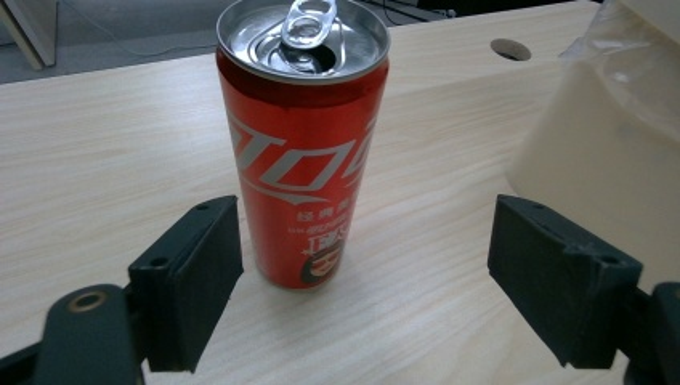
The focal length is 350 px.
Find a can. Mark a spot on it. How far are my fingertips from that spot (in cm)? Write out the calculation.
Where the fingertips would meet: pixel (369, 215), depth ~ 11.4 cm
Can: pixel (303, 93), depth ~ 9.8 cm
Ahead = object depth - fingertip depth = 9.8 - 11.4 = -1.6 cm
Right of the fingertips ~ -2.0 cm
Down from the fingertips ~ -3.5 cm
Straight-line distance = sqrt(ahead**2 + right**2 + down**2) = sqrt((-1.6)**2 + (-2.0)**2 + (-3.5)**2) = 4.3 cm
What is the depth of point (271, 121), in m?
0.105
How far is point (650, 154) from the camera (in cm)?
17.7
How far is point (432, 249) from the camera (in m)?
0.235
